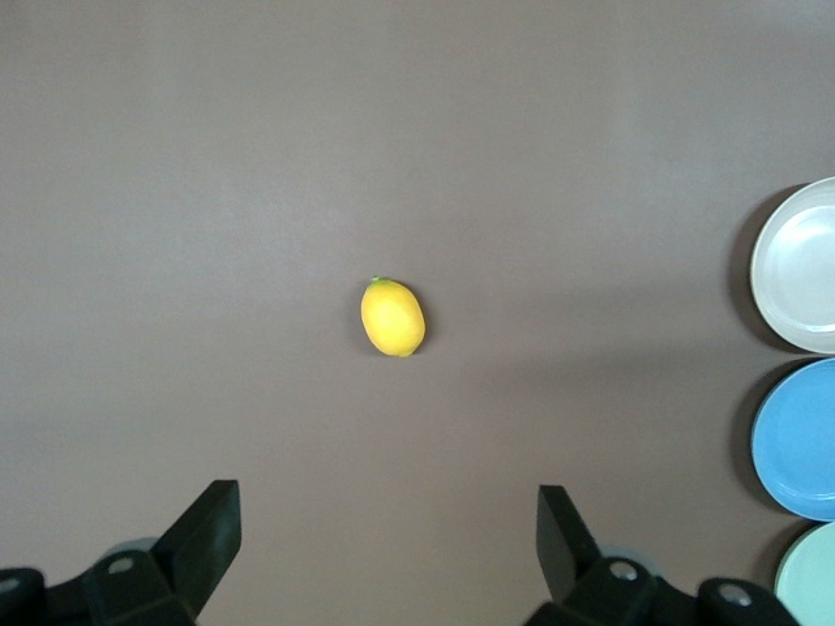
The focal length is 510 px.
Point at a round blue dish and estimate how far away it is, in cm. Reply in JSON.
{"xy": [792, 440], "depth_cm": 56.8}
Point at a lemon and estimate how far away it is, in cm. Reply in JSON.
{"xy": [393, 316], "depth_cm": 52.9}
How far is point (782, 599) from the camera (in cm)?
58.7
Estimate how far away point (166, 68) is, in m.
0.546
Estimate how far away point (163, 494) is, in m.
0.591
